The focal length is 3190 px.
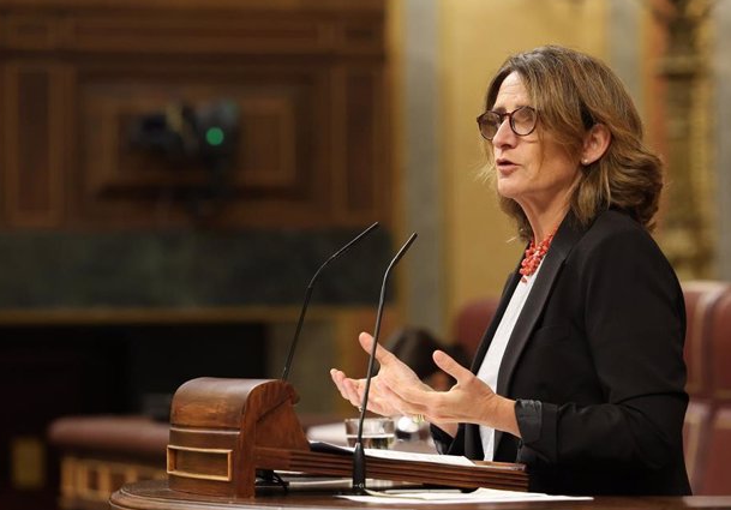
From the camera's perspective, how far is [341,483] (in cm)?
433

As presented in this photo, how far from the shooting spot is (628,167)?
461 cm

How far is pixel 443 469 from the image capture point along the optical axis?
13.1 ft

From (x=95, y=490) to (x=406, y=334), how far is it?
1.03 metres

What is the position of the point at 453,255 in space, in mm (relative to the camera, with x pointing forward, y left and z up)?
(12822, -353, 0)

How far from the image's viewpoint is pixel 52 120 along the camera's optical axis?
38.8ft

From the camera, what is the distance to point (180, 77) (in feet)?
39.3

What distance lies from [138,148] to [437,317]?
1.57 m

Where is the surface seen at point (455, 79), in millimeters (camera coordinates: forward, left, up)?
(12800, -362, 704)

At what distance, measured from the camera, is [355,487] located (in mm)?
4003

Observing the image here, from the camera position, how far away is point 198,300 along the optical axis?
11974mm

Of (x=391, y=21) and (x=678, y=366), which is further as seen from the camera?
(x=391, y=21)

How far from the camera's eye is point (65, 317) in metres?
11.9

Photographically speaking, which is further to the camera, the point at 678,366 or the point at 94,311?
the point at 94,311

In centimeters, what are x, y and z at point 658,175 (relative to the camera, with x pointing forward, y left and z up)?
(464, -43, 12)

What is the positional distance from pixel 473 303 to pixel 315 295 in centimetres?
147

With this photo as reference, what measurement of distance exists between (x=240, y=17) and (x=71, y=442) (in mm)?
2853

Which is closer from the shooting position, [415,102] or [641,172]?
[641,172]

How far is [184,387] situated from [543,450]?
0.48 metres

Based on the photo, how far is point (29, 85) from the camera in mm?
11832

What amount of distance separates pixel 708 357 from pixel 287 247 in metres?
4.13
